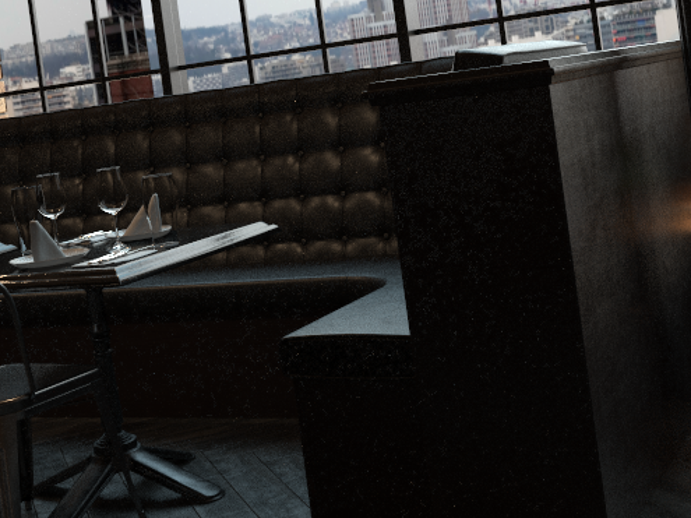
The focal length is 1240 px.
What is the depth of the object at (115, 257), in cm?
348.5
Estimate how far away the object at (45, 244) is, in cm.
361.1
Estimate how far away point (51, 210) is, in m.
3.842
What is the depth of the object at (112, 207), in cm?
374.0
